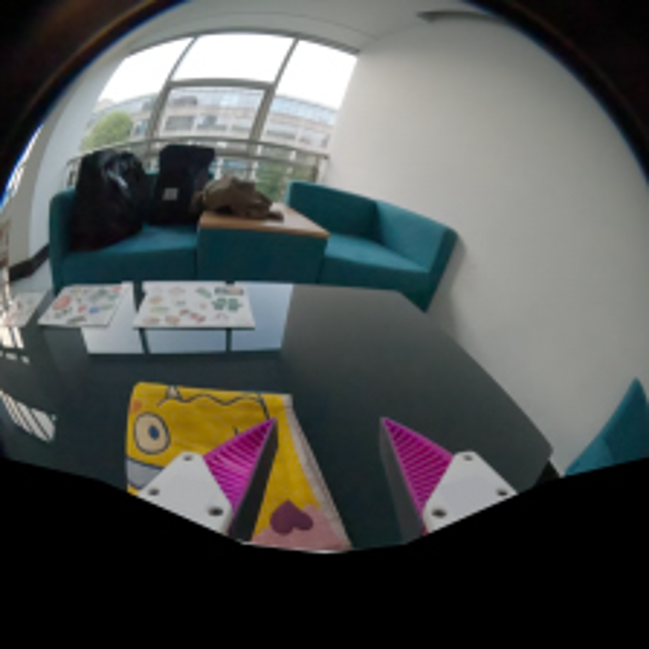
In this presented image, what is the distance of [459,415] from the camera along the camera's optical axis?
1.084ft

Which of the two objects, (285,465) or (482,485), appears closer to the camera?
(482,485)

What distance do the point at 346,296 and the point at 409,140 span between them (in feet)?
4.69

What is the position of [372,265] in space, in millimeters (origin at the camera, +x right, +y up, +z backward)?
(199, 246, -1035)

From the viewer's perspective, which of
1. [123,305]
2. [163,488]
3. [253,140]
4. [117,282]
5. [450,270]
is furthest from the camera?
[253,140]

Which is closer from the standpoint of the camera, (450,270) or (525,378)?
(525,378)

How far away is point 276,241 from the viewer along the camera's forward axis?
81.9 centimetres

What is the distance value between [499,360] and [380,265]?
0.68 metres

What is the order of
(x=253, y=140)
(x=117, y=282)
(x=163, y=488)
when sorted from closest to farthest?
(x=163, y=488)
(x=117, y=282)
(x=253, y=140)

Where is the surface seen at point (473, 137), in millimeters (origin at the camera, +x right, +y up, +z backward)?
(769, 962, -846)

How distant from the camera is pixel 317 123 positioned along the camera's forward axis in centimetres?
222.9

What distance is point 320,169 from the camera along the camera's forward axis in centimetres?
249.0

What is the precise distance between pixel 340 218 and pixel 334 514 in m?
1.56

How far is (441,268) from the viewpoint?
119.1 cm

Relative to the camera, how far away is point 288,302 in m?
0.50

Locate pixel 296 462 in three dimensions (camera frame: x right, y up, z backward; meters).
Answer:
(-0.026, -0.126, -0.206)

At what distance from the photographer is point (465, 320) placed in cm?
107.7

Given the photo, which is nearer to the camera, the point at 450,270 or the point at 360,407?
the point at 360,407

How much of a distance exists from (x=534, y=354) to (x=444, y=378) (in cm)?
69.7

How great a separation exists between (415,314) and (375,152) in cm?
167.5

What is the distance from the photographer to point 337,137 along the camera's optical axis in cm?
216.2

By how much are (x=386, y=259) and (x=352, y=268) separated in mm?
273

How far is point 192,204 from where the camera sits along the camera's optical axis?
873 mm
